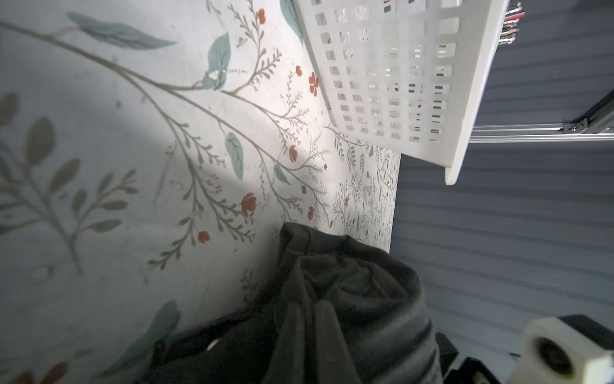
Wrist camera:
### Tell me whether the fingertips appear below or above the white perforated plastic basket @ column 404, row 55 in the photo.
below

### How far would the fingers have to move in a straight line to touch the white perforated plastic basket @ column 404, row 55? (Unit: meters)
0.135

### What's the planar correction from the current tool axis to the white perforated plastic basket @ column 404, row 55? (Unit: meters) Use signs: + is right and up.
(0.054, 0.097)

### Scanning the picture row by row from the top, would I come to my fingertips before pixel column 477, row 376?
yes

